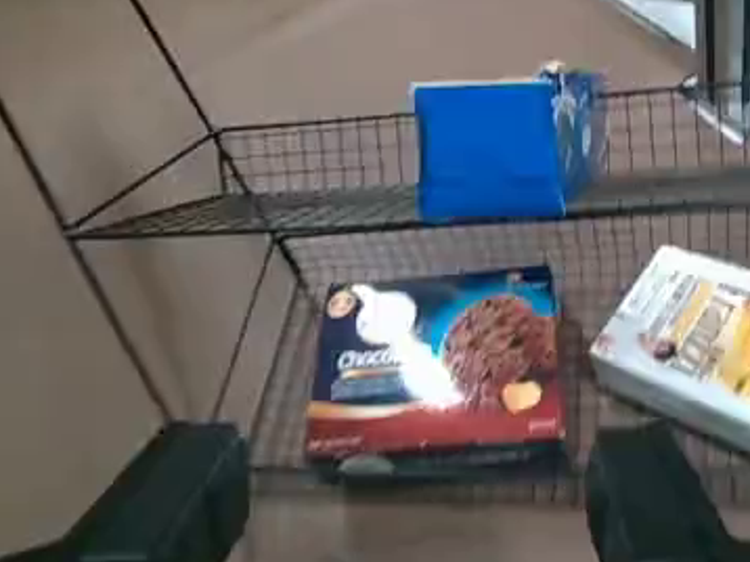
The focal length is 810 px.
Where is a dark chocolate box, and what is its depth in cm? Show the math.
Location: (434, 382)
Edges: (313, 386), (555, 364)
Size in the image = sqrt((555 - 313)^2 + (386 - 364)^2) = 243 px
Real size ≈ 15.1 cm
Depth = focal length * real size / size in the image = 810 * 15.1 / 243 = 50.3 cm
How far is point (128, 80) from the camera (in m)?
0.920
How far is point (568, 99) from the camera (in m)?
0.338
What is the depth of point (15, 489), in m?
0.575
